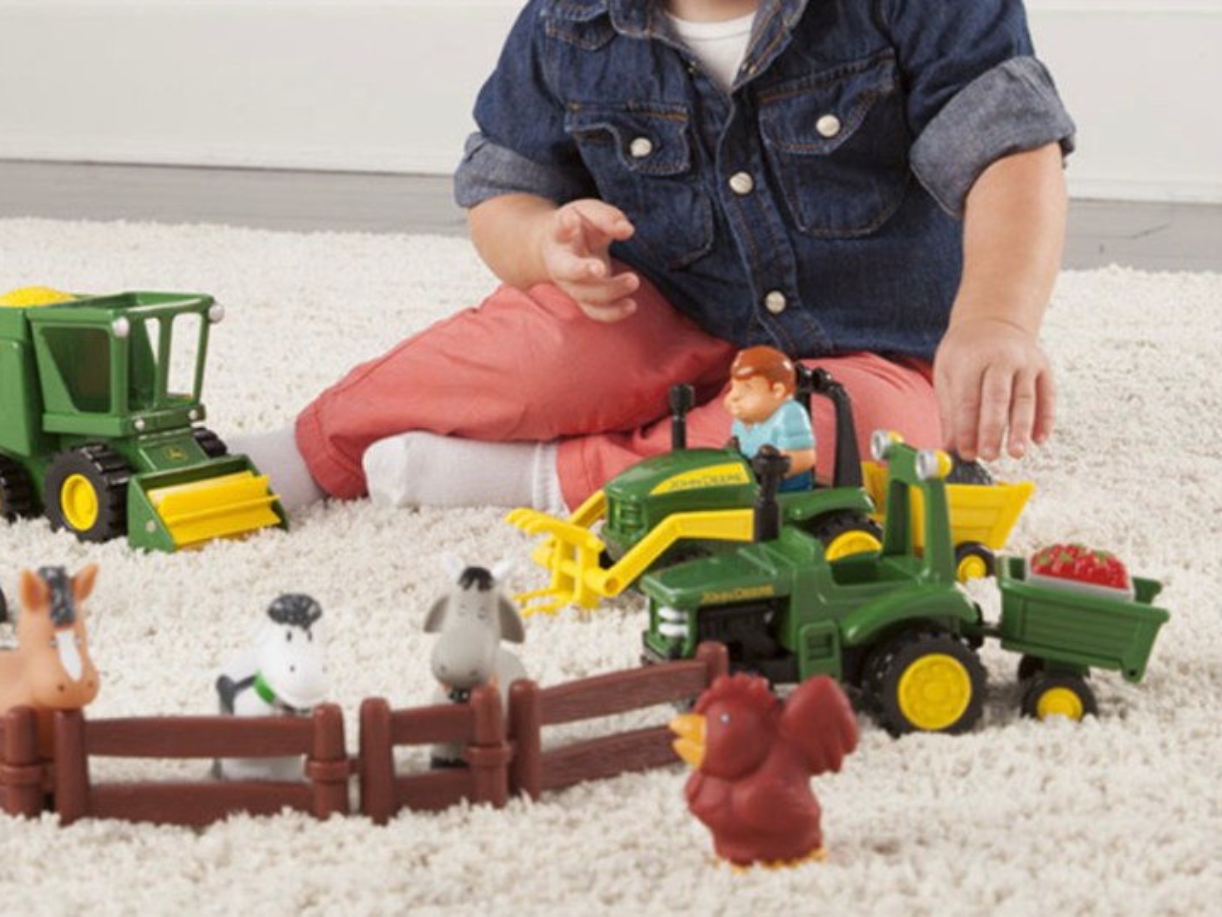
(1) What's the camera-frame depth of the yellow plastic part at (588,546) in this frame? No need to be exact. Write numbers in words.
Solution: One hundred thirty-one centimetres
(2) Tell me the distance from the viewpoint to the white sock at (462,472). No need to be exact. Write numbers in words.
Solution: One hundred fifty centimetres
